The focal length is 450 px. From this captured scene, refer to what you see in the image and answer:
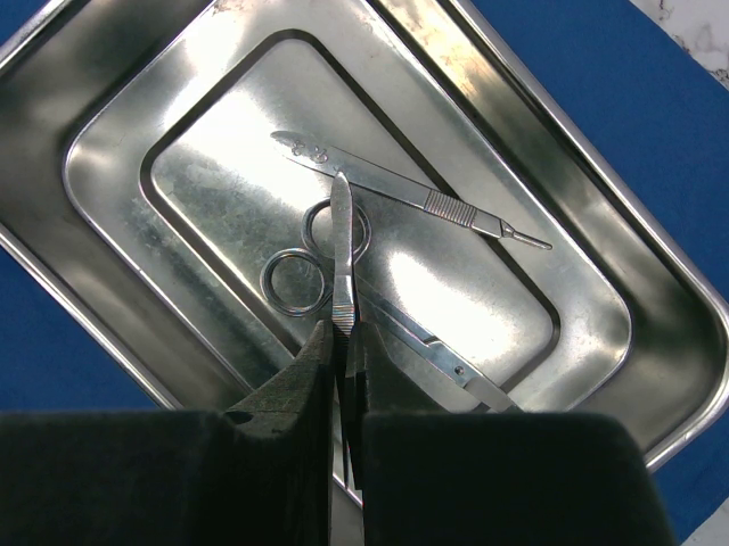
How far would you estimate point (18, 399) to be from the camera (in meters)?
0.186

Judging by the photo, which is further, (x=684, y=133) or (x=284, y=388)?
(x=684, y=133)

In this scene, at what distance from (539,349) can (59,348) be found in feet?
0.659

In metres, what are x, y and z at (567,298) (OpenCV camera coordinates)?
(0.084, 0.010, 0.186)

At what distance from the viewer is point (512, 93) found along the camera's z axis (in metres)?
0.146

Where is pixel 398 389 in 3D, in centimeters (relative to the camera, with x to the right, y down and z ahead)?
(0.6, 2.3, 8.8)

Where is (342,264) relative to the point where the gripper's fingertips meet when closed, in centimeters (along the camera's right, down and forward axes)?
(-0.1, -2.2, -0.2)

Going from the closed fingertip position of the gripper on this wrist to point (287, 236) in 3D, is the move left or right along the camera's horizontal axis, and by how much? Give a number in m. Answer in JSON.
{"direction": "left", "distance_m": 0.026}

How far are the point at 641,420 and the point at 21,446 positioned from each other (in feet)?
0.601

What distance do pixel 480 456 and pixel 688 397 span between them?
161 mm

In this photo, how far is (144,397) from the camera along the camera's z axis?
0.187m

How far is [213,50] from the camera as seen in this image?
0.177m

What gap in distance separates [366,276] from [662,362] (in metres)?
0.120

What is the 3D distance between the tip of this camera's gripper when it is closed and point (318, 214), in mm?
56

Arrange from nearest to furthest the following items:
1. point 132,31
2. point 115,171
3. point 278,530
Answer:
point 278,530 < point 132,31 < point 115,171

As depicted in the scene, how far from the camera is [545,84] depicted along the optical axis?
0.585 ft

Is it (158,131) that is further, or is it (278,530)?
(158,131)

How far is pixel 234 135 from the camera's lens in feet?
0.592

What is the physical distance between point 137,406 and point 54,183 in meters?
0.096

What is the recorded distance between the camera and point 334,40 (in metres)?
0.177

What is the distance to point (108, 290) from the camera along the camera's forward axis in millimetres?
163

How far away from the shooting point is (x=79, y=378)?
0.186 metres

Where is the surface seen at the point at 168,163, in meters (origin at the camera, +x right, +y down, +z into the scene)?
(-0.081, -0.045, 0.181)

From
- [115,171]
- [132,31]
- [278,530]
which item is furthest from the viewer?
[115,171]

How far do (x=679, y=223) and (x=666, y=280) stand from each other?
4.7 cm

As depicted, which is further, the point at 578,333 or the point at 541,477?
the point at 578,333

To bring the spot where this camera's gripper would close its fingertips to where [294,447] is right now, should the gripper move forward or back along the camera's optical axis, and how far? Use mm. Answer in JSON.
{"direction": "back", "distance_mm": 106}
